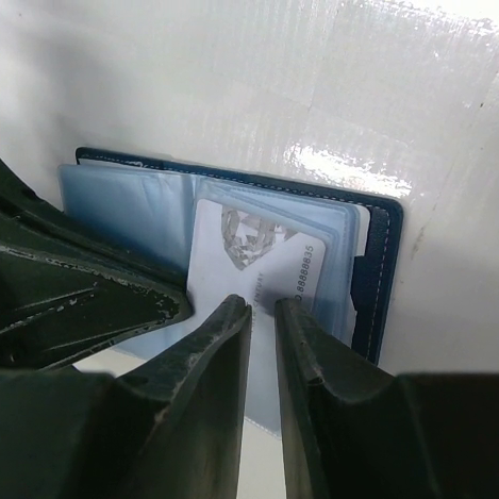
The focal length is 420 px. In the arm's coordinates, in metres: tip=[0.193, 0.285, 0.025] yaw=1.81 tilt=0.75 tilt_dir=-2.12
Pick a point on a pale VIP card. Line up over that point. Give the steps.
Pale VIP card: pixel (248, 255)
Where the gripper would land: (275, 296)
Offset right in the picture ~ -0.011 m
Offset up in the picture ~ 0.014 m
Picture right, in the arm's axes = (cos(yaw), sin(yaw)) = (cos(1.81), sin(1.81)) = (-0.237, 0.972)
Picture up, in the arm's axes = (-sin(yaw), cos(yaw)) = (-0.972, -0.237)
Move = offset right * picture right + offset up * picture up = -0.011 * (-0.237, 0.972) + 0.014 * (-0.972, -0.237) = (-0.011, -0.014) m
New position = tip + move = (0.193, 0.285) + (-0.011, -0.014) = (0.182, 0.271) m
Distance to move = sqrt((-0.011)**2 + (-0.014)**2) = 0.018 m
Lined up before moving (within 0.02 m)? 0.018 < 0.02, so yes
